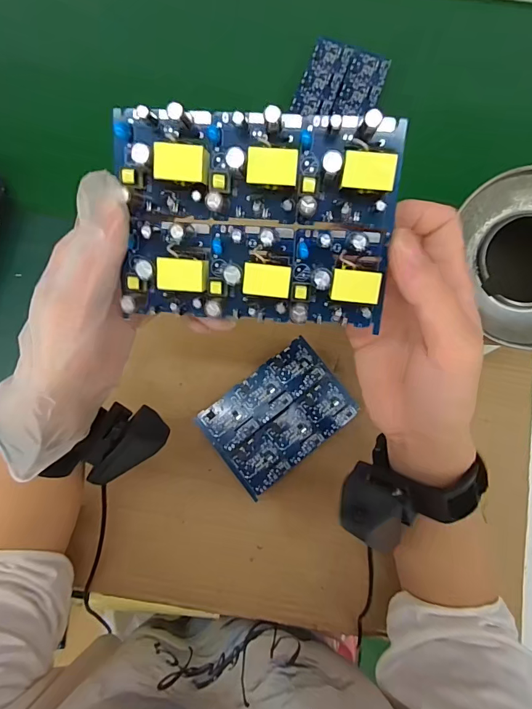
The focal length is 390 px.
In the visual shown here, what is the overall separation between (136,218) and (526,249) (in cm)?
35.8

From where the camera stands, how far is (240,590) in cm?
36.6

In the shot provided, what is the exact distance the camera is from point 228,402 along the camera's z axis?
379 mm

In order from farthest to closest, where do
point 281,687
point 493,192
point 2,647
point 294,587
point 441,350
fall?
point 294,587 > point 493,192 > point 281,687 > point 2,647 > point 441,350

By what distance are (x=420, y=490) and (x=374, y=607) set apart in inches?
6.49

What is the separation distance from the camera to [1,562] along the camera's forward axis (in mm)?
281

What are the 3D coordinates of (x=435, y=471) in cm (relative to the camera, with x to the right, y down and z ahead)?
(9.5, 6.6, 21.8)

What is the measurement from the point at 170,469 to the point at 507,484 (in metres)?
0.346

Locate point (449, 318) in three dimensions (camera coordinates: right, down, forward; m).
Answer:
(0.079, -0.016, 0.168)

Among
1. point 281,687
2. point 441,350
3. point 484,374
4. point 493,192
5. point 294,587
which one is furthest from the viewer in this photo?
point 484,374

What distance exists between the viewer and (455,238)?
0.189 metres

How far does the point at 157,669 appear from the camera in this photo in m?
0.312

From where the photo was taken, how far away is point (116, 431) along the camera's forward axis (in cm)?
26.7

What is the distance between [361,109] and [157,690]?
1.992ft

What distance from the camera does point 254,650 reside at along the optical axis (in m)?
0.327

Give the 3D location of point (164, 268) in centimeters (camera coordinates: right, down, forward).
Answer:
(-4.8, -4.1, 18.4)

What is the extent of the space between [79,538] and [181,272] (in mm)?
306

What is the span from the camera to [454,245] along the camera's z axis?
0.188 m

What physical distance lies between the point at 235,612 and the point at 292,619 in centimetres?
5.3

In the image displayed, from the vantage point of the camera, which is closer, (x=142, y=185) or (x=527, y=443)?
(x=142, y=185)

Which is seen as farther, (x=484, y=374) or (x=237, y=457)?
(x=484, y=374)

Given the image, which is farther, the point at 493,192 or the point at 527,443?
the point at 527,443

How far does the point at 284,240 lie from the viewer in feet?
0.629
